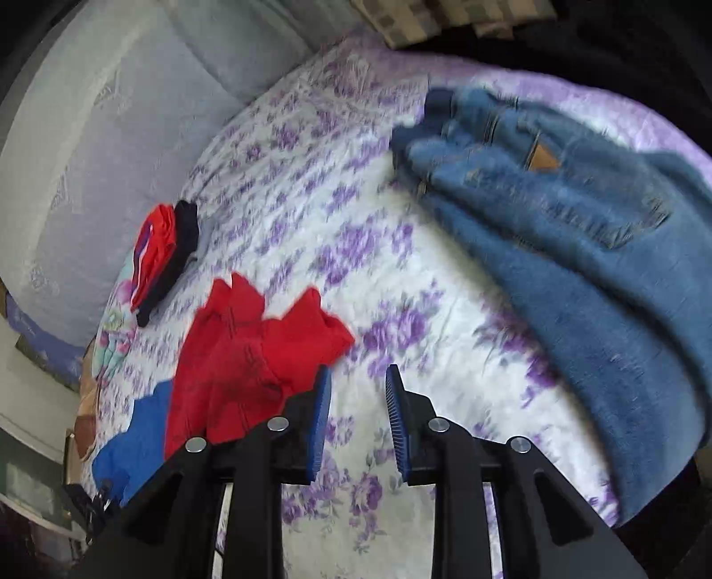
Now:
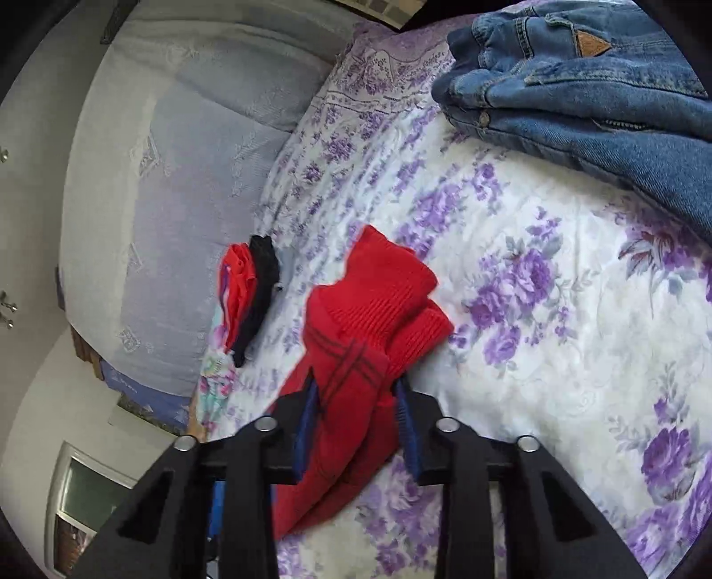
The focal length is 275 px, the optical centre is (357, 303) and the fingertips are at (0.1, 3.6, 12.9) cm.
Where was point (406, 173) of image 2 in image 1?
[340, 196]
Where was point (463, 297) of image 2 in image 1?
[360, 324]
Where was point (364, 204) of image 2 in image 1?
[295, 206]
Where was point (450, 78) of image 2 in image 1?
[411, 136]
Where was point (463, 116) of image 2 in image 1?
[407, 175]
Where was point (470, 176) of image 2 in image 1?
[392, 227]
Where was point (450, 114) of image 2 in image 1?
[397, 166]
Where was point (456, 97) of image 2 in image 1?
[407, 160]
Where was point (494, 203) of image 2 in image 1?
[402, 260]
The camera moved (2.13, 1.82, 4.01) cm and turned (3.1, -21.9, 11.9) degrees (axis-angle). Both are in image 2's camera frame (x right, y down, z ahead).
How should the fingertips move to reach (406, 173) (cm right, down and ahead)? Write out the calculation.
In image 1: (340, 196)
Lens distortion: too large to triangulate
Estimated depth ≈ 23.6 cm
Right of the camera ≈ 4.5 cm
Down from the camera ≈ -12.2 cm
Offset = (right, down, depth) - fingertips = (4.5, -12.2, 23.6) - (0.1, 3.6, 12.9) = (4.4, -15.8, 10.7) cm
Between the fingers? no
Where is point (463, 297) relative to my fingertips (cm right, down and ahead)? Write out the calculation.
In image 1: (360, 324)
Lens distortion: small
Corrected for the turn = (360, 324) rotated by (-3.1, 21.9, -11.9) degrees = (477, 329)
Shift in y = 329 - 297 = 32 px
Pixels from centre = 329 - 303 = 26 px
Depth = (focal length · move down - pixels from centre · move ahead) / shift = (275 · 1.82 - 26 · 4.01) / 32 = (500.5 - 104.26) / 32 = 396.24 / 32 = 12.4 cm
Right of the camera ≈ 5.0 cm
Down from the camera ≈ -0.3 cm
Offset = (right, down, depth) - fingertips = (5.0, -0.3, 12.4) - (0.1, 3.6, 12.9) = (4.9, -3.9, -0.5) cm
Between the fingers? no
